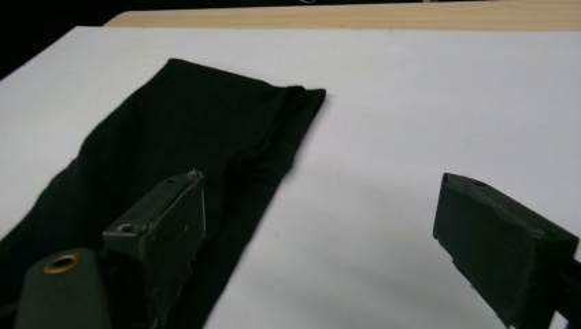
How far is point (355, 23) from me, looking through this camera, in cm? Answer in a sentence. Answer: In this image, the depth of point (355, 23) is roughly 37.2cm.
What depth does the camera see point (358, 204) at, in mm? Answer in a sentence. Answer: Along the camera's viewing axis, point (358, 204) is 192mm out.
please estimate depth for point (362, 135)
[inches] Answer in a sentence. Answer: Point (362, 135) has a depth from the camera of 8.9in.
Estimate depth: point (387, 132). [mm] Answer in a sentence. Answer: The depth of point (387, 132) is 222mm.
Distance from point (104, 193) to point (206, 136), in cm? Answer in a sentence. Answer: The distance from point (206, 136) to point (104, 193) is 9.2cm.
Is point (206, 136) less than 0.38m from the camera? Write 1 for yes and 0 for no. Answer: 1
